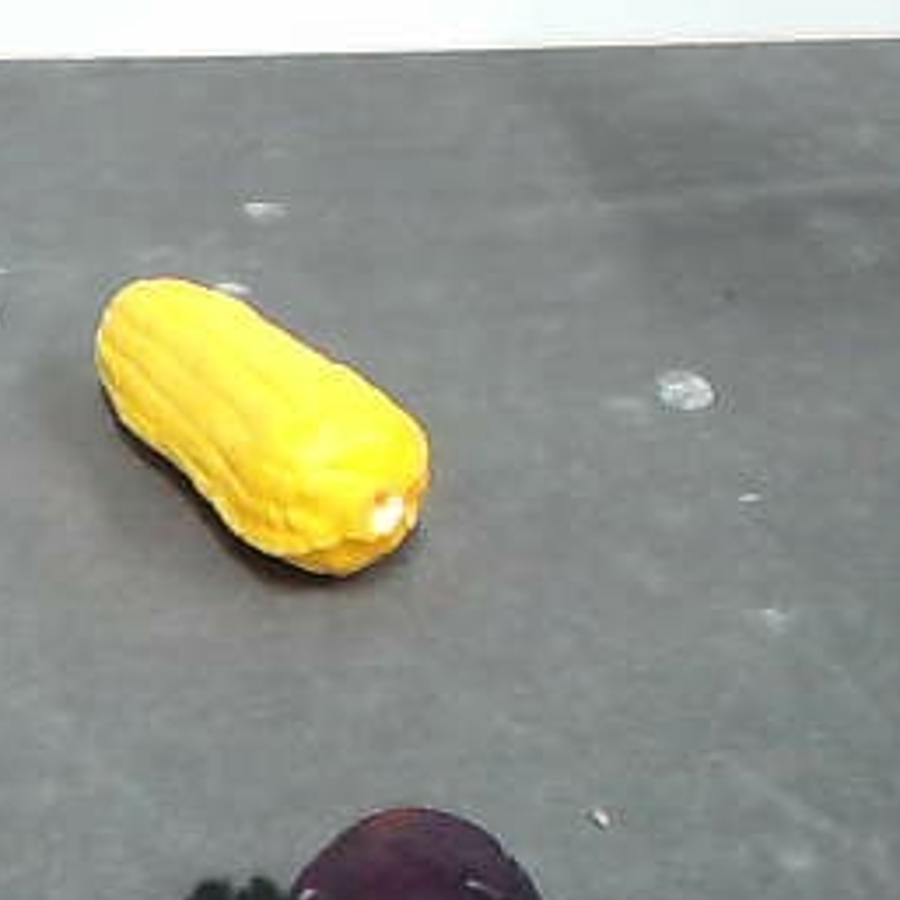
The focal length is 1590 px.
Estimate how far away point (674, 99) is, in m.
0.67
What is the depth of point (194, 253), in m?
0.54
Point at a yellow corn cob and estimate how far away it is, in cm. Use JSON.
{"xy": [260, 421], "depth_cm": 36.4}
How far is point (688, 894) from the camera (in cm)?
29.0
